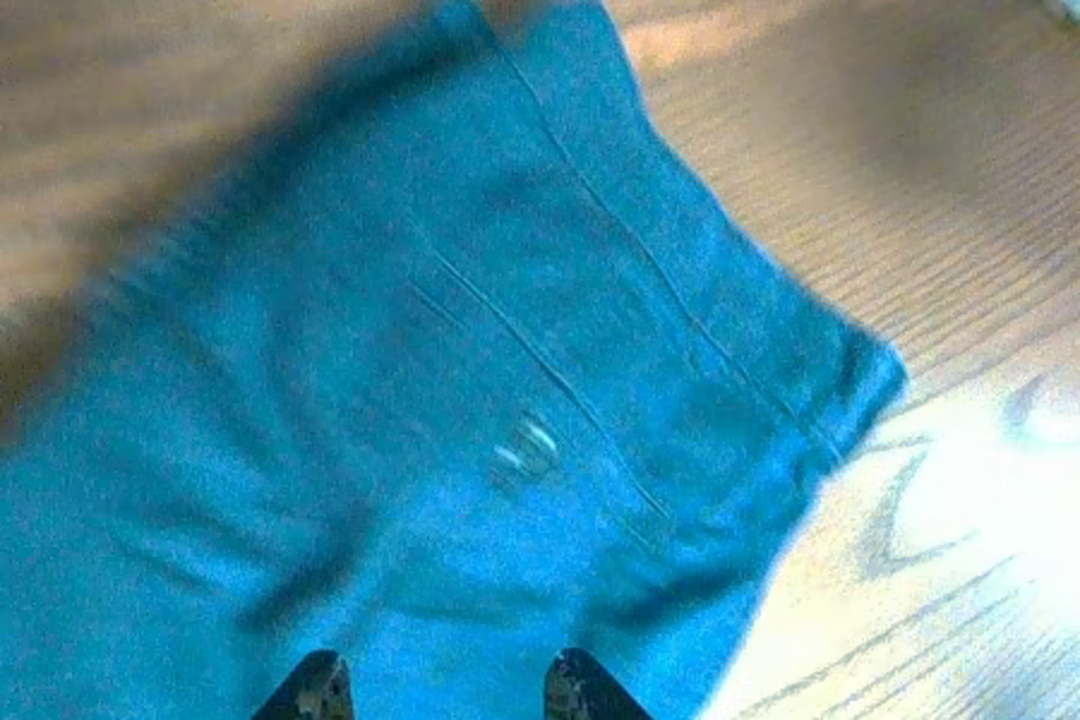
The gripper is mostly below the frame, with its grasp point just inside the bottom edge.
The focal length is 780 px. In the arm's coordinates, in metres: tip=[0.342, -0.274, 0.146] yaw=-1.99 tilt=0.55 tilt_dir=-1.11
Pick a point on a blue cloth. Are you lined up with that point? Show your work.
Blue cloth: pixel (394, 414)
Where the gripper would land: (264, 501)
Offset right in the image ≈ 0.041 m
Offset up in the image ≈ 0.026 m
Image right, in the arm's axes = (cos(yaw), sin(yaw)) = (cos(-1.99), sin(-1.99)) = (-0.407, -0.913)
Image up, in the arm's axes = (-sin(yaw), cos(yaw)) = (0.913, -0.407)
Move = offset right × image right + offset up × image up = 0.041 × (-0.407, -0.913) + 0.026 × (0.913, -0.407) = (0.007, -0.048) m
Goal = tip + move = (0.342, -0.274) + (0.007, -0.048) = (0.349, -0.322) m
Distance to move = √(0.007² + (-0.048)²) = 0.049 m
Lined up (within 0.02 m)? 0.049 ≥ 0.02, so no
